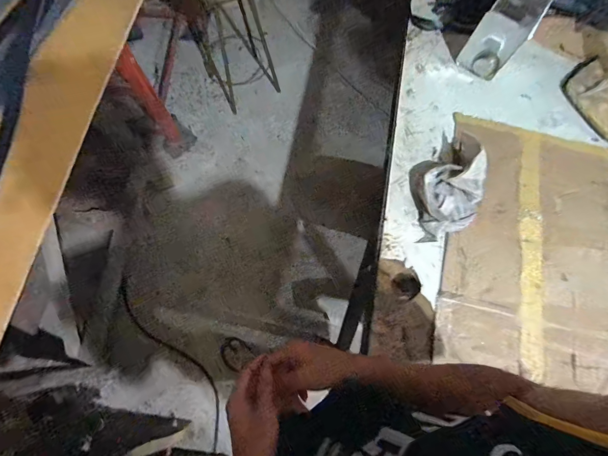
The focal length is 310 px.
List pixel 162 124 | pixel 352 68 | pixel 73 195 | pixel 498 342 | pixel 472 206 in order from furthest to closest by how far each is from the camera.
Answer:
1. pixel 352 68
2. pixel 162 124
3. pixel 73 195
4. pixel 472 206
5. pixel 498 342

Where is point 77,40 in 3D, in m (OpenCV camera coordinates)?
(-0.568, -0.470, 0.774)

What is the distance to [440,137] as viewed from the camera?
76.0 centimetres

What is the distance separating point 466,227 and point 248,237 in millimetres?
1026

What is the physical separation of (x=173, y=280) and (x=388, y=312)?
43.23 inches

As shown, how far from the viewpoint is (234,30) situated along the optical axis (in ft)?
5.63

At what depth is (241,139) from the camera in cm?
160.5

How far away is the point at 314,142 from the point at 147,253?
1.02m

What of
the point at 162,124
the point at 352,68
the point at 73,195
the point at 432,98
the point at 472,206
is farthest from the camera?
the point at 352,68

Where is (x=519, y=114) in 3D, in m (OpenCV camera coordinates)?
(0.596, -0.313, 0.855)

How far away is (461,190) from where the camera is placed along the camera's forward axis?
2.249 feet

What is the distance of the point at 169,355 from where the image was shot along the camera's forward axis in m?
1.31

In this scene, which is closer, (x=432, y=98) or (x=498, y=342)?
(x=498, y=342)

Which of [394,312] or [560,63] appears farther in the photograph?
[560,63]

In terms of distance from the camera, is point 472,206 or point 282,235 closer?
point 472,206

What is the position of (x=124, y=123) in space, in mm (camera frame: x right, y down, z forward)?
(-771, -449, 1322)

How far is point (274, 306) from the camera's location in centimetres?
142.8

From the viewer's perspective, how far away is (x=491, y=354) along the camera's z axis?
1.999ft

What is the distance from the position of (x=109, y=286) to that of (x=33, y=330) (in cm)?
29.9

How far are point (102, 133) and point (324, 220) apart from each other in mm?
1040

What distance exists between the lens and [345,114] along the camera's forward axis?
5.681ft

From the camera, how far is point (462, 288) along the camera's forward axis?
652mm

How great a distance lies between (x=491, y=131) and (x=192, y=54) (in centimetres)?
159.6
